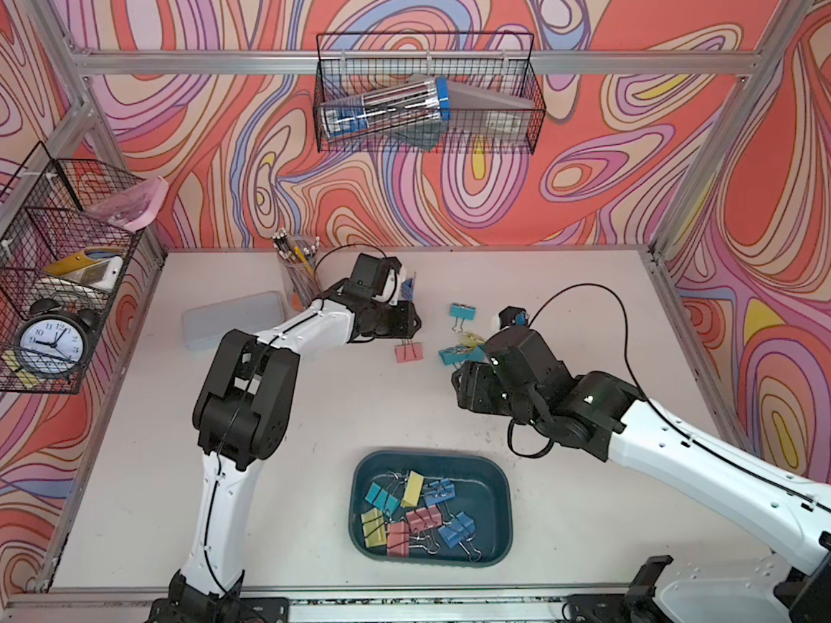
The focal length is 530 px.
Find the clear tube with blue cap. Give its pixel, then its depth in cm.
(424, 101), 79.7 cm
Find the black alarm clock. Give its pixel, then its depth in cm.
(53, 343), 68.9 cm
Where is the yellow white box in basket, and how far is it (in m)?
(99, 266), 0.759 m
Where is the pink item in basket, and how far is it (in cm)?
(132, 208), 78.4 cm
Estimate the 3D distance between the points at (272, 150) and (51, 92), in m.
0.38
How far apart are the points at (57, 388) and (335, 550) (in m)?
0.46
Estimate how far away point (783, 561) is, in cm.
44.6
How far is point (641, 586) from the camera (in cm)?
66.5
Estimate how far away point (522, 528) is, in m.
0.84
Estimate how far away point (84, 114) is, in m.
0.94
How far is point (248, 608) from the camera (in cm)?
75.6
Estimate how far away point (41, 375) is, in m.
0.67
